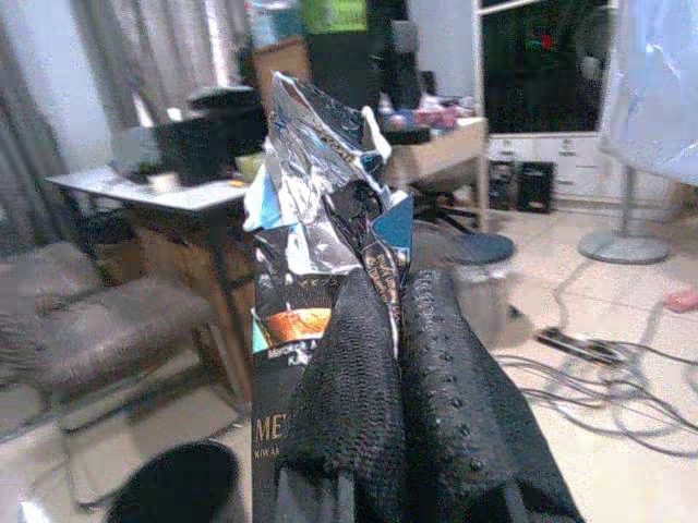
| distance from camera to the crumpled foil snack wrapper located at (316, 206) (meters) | 0.13 |
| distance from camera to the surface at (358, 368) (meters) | 0.06 |
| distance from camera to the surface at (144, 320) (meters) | 1.24 |
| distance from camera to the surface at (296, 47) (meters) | 1.23 |
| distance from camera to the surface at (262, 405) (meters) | 0.10 |
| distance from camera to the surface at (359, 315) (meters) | 0.07 |
